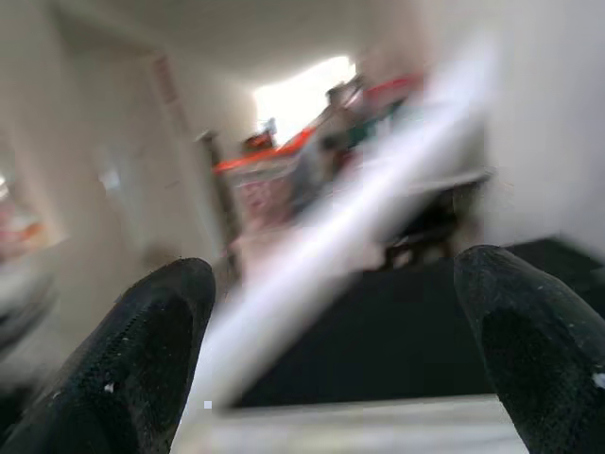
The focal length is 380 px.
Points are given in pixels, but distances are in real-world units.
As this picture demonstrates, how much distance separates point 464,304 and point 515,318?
0.021 m

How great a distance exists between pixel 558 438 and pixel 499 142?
85.4cm

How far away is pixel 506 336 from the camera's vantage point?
0.076 metres

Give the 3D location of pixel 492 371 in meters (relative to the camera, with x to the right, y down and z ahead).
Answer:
(0.041, 0.032, 0.081)

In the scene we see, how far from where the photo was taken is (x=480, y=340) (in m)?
0.086

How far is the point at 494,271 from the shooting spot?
8.1 centimetres

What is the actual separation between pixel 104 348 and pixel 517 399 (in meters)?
0.076

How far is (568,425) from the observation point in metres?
0.062

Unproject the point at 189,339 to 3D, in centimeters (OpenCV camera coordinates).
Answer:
(-2.4, 2.5, 8.1)

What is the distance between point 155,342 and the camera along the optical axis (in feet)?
0.228

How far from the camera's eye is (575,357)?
0.061m

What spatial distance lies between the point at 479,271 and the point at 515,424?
31 mm

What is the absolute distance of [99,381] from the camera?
59 millimetres

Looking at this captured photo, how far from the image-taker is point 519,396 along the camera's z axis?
7.3cm

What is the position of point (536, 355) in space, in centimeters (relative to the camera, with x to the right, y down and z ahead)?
(4.2, 2.4, 6.8)

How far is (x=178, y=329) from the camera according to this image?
7.7 cm

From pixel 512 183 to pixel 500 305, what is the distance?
82.8 cm
